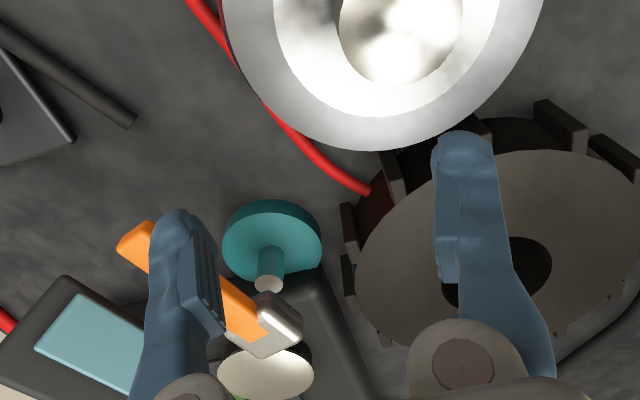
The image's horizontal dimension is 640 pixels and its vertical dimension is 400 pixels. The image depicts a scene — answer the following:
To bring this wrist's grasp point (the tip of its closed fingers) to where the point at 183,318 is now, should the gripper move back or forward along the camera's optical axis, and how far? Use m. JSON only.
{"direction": "back", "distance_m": 0.032}

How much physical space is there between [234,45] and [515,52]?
0.538ft

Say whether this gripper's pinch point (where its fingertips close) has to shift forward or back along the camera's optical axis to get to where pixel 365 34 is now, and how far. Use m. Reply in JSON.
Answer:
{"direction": "forward", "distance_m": 0.048}

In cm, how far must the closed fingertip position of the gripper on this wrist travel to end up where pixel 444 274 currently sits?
4.8

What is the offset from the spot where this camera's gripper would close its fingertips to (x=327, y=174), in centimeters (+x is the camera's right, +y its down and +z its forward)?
(0.8, -2.3, 23.5)

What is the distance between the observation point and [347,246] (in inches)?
13.00

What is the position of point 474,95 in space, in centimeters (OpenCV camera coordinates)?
(9.7, -6.5, 23.8)

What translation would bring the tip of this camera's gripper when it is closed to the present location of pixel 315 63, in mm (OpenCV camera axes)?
(-1, -77, 94)

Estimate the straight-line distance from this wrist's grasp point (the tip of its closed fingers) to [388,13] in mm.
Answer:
96

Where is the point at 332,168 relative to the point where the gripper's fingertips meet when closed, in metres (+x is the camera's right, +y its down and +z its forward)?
(0.012, -0.028, 0.218)

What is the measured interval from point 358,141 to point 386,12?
99mm

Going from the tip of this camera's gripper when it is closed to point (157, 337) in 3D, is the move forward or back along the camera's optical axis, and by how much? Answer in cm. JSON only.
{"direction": "back", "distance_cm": 3.5}

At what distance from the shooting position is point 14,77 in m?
0.28

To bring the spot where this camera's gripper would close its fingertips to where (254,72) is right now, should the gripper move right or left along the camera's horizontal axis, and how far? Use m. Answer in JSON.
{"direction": "left", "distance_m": 0.038}

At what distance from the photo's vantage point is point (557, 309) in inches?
14.99

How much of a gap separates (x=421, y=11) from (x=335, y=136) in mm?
101

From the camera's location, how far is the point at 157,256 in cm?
11.0

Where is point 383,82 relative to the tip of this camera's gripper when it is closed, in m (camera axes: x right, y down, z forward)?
(0.032, -0.057, 0.064)

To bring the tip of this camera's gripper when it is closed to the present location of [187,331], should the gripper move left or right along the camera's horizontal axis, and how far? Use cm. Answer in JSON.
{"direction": "left", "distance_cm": 3.0}

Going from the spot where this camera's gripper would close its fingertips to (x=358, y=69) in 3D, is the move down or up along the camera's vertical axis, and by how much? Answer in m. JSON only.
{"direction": "up", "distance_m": 0.062}
